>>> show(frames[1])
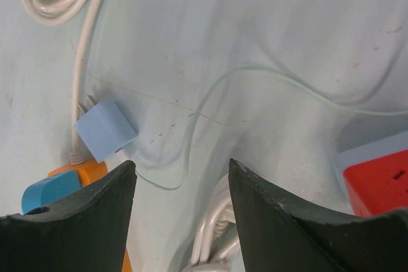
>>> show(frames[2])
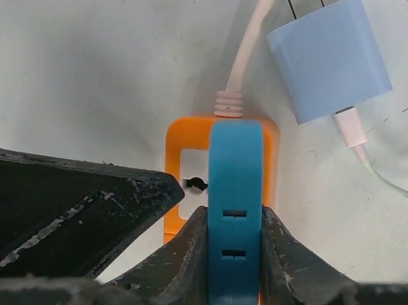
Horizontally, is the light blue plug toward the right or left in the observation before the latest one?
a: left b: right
a
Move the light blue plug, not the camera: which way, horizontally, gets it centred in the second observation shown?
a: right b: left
b
